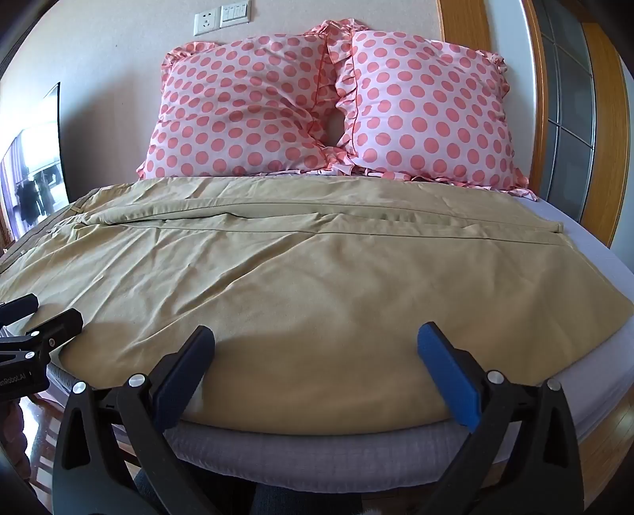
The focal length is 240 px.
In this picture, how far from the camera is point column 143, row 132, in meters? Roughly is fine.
0.55 m
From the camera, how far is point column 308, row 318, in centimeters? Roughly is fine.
13 cm
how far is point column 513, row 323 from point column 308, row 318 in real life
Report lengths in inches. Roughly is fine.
5 in
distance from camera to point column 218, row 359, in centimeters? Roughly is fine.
10 cm
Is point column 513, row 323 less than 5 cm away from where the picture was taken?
no
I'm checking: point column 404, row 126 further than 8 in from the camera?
yes
